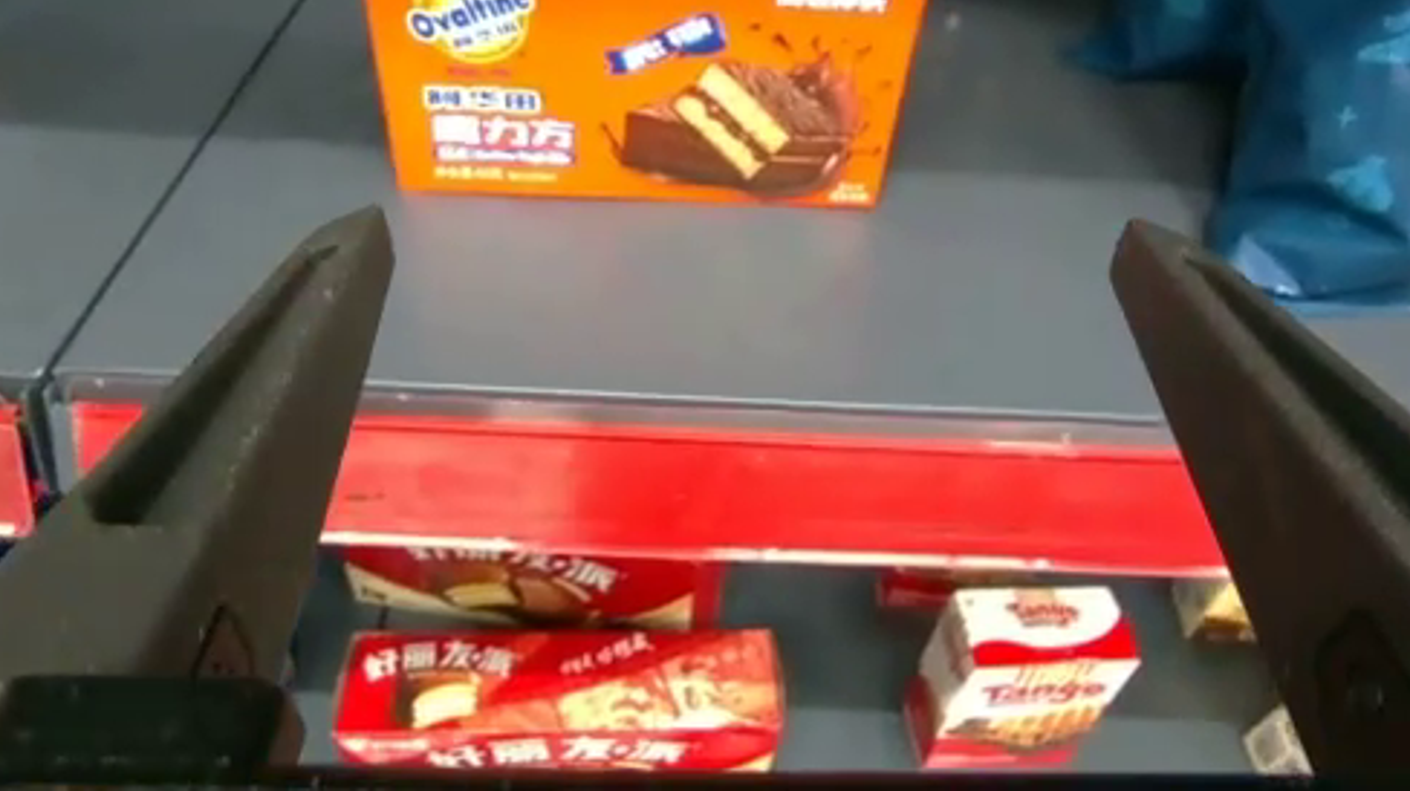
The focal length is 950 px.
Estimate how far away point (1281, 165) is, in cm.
33.5
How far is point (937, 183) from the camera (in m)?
0.39
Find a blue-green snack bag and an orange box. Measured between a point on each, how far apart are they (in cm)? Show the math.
Blue-green snack bag: at (1168, 36), depth ≈ 47.1 cm
Orange box: at (642, 41), depth ≈ 31.3 cm
Offset in the image plane ≈ 25.7 cm
Depth offset = 47.1 - 31.3 = 15.8 cm
Straight-line distance = √(offset in the image plane² + depth offset²) = √(25.7² + 15.8²) = 30.2 cm
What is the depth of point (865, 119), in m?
0.34
